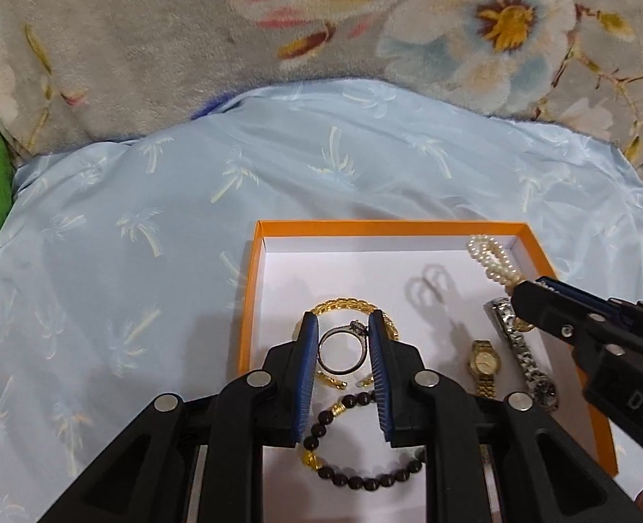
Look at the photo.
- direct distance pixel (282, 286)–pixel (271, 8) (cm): 22.9
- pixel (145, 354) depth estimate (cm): 16.4
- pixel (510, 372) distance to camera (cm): 16.4
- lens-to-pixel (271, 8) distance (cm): 19.6
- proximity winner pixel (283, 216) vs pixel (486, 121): pixel (283, 216)
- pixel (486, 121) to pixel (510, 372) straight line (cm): 24.7
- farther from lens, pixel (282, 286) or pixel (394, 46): pixel (394, 46)
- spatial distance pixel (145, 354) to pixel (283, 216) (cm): 13.7
